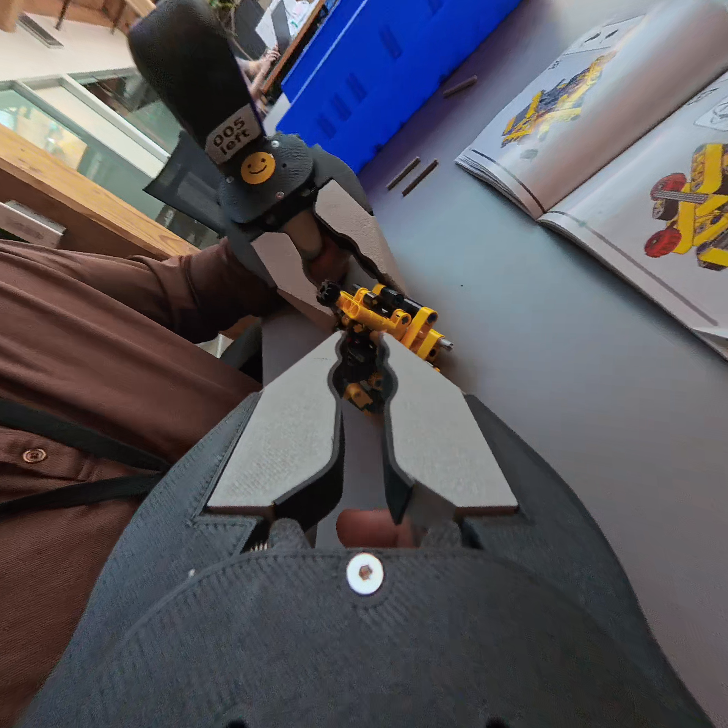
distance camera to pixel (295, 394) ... 0.095 m
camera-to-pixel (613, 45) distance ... 0.168 m
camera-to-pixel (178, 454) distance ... 0.293 m
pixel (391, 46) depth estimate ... 0.297 m
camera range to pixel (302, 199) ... 0.215 m
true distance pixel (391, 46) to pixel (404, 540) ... 0.420 m
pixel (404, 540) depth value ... 0.140 m
